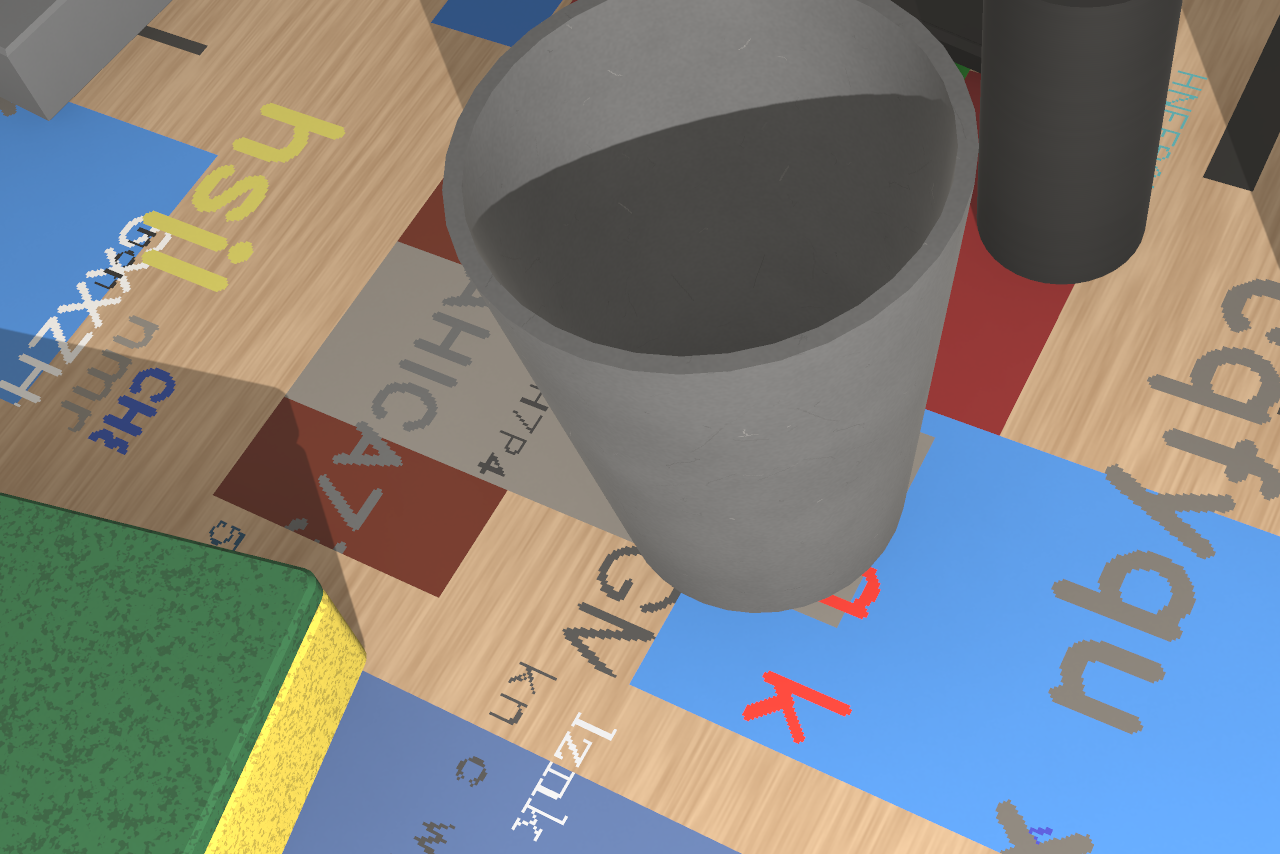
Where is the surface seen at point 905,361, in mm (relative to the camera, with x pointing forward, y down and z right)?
(254, -10, 40)

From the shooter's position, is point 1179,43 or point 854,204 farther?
point 1179,43

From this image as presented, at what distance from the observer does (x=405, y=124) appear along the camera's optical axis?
15.84 inches

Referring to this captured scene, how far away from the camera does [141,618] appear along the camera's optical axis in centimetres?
30.0

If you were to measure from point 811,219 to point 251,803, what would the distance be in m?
0.14

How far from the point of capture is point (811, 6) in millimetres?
271

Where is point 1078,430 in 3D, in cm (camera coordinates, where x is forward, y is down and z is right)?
(33.1, 0.1, 8.6)

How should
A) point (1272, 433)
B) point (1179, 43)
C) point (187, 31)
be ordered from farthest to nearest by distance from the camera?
point (187, 31), point (1179, 43), point (1272, 433)

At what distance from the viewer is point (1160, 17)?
0.29 meters

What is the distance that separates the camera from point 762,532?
0.931 ft

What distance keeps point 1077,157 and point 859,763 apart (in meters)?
0.12

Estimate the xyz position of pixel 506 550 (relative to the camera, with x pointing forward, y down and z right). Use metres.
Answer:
(0.336, 0.025, -0.027)

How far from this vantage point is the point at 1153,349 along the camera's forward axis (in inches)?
13.33

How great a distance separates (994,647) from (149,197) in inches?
8.85

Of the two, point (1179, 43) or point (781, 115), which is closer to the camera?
point (781, 115)

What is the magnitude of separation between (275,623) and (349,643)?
0.079ft

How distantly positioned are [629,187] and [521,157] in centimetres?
3.0

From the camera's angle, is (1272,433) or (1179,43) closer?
(1272,433)

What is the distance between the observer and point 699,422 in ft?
0.80

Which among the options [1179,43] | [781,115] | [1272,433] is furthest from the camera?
[1179,43]

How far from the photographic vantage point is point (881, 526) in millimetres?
309

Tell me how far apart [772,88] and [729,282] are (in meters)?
0.05

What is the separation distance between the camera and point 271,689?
0.954 ft
